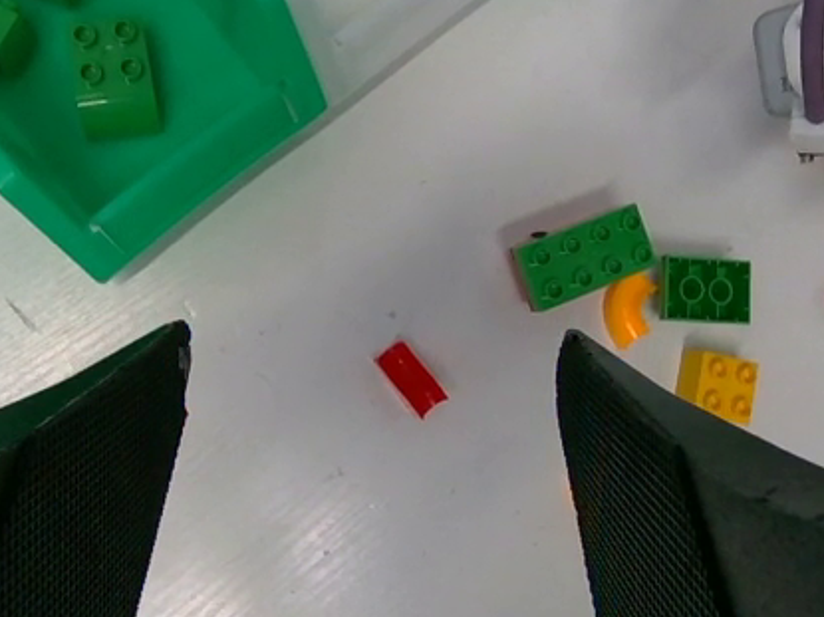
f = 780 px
Prompt: Looking at this image, is the long green brick at column 582, row 258 placed to the right or the left of the yellow square brick at column 721, row 383?
Response: left

Prompt: With respect to the long green brick at column 582, row 258, what is the relative position of the square green brick at column 703, row 286 along the camera's left/right, up/down and forward/back axes? [millimeters]
Response: 65 to the right; 14 down; 22 forward

Prompt: Which direction, right or left, would a robot push the long green brick at column 582, row 258 to get it to the red bar?
Response: left

